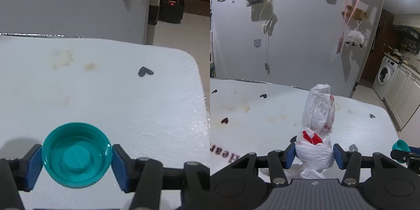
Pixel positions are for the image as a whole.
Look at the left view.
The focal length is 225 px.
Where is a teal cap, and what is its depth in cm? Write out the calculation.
Pixel: (76, 154)
Opposite edges: (52, 130), (100, 178)
Size in pixels = √((100 - 52)² + (178 - 130)²) = 68 px
Real size ≈ 4.1 cm
Depth = focal length · real size / size in pixels = 225 · 4.1 / 68 = 13.6 cm
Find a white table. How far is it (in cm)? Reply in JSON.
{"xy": [134, 96], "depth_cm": 33.4}
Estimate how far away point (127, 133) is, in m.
0.29
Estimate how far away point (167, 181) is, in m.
0.09
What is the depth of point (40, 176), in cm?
25.5
